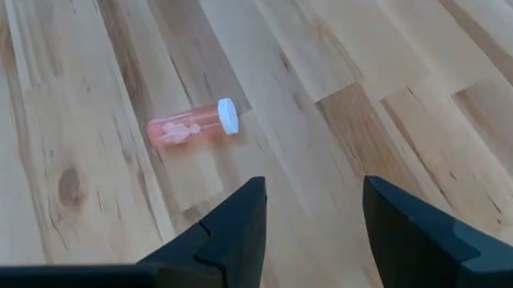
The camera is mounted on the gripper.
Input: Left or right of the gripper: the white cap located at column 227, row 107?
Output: left
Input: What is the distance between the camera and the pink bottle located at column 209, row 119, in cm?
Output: 27.9
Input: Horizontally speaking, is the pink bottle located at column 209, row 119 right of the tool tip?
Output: no
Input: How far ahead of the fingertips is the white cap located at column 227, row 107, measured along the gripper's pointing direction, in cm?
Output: 15.2
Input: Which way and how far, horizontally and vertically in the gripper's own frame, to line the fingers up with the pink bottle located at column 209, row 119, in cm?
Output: 7.1 left, 3.5 down
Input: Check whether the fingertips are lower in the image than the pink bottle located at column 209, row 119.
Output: yes
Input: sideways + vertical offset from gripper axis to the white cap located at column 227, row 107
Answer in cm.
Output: 5.4 left, 2.1 down
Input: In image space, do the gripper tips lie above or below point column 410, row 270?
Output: above
